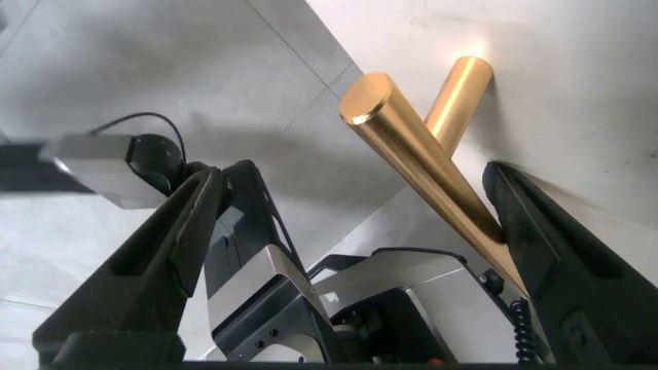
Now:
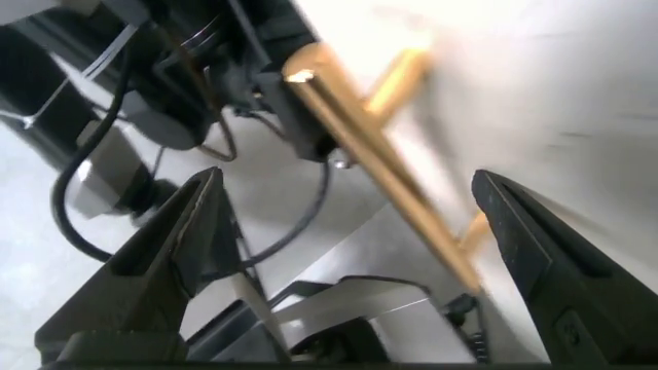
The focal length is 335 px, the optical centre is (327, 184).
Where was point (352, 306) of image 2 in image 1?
[388, 277]
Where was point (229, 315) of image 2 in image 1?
[270, 289]
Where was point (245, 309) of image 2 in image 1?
[285, 283]
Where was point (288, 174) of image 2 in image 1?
[317, 147]
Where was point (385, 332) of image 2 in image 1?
[422, 302]
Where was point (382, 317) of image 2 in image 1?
[419, 287]
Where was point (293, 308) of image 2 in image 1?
[328, 282]
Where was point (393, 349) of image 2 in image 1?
[430, 317]
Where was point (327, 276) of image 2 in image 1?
[360, 249]
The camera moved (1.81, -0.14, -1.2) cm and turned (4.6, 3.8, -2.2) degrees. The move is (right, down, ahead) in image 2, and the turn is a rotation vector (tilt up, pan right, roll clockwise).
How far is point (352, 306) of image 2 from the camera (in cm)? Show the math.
In image 1: (388, 277)
Lens distortion: small
With the camera's turn undone = (388, 277) rotated by (-4.6, -3.8, 2.2) degrees = (362, 308)
Parallax in x = 362 - 352 = 10 px
Pixels from centre = 362 - 327 = 35 px
Depth = (focal length · move right - pixels from centre · move ahead) / parallax = (335 · 1.81 - 35 · (-1.2)) / 10 = (606.35 - (-42)) / 10 = 648.35 / 10 = 64.8 cm
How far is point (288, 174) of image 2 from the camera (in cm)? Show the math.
In image 1: (317, 147)
Lens distortion: small
With the camera's turn undone = (317, 147) rotated by (-4.6, -3.8, 2.2) degrees = (296, 173)
Parallax in x = 296 - 288 = 8 px, too small to triangulate
Depth by eye ≈ 79.4 cm
